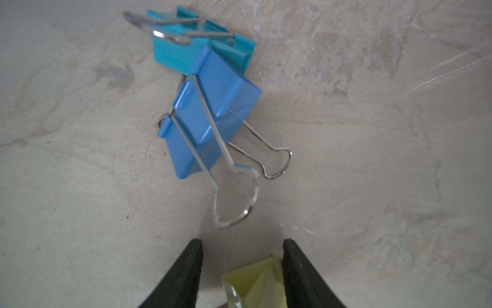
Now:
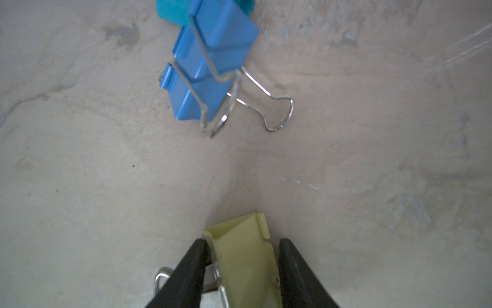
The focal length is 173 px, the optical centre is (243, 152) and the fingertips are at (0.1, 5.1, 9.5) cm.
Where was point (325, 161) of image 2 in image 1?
[320, 206]
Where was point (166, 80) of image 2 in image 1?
[164, 130]
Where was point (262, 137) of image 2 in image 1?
[260, 184]
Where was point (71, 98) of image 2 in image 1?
[55, 144]
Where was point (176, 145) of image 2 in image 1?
[174, 194]
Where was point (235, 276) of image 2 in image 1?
out of view
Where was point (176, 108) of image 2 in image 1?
[177, 168]
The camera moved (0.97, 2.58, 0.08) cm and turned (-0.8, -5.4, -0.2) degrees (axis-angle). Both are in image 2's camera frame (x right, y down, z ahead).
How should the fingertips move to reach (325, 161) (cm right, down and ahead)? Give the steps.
Same point in image 1: (320, 206)
Lens distortion: small
Without the rotation = (320, 206) rotated by (0.8, 5.4, 0.2) degrees = (340, 206)
Parallax in y = 206 - 161 = 45 px
Pixels from centre = 206 - 152 = 54 px
Depth = (focal length * move down - pixels from centre * move ahead) / parallax = (173 * 2.58 - 54 * 0.08) / 45 = (446.34 - 4.32) / 45 = 442.02 / 45 = 9.8 cm
Right of the camera = (x - centre x) * depth / focal length = (325 - 243) * 9.8 / 173 = 4.6 cm
Down from the camera = (y - centre y) * depth / focal length = (161 - 152) * 9.8 / 173 = 0.5 cm
Offset = (right, down, depth) - fingertips = (4.6, 0.5, 9.8) - (0.1, 5.1, 9.5) = (4.5, -4.6, 0.3) cm
Would the fingertips close on that exact spot? no
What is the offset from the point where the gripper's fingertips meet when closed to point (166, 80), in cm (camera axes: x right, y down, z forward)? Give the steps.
Same point in image 1: (164, 130)
Lens distortion: small, but non-square pixels can throw off triangulation
Depth ~ 10.0 cm
Right of the camera ~ -4.4 cm
Down from the camera ~ -3.8 cm
Offset = (right, down, depth) - fingertips = (-4.4, -3.8, 10.0) - (0.1, 5.1, 9.5) = (-4.5, -8.9, 0.5) cm
Would the fingertips close on that exact spot? no
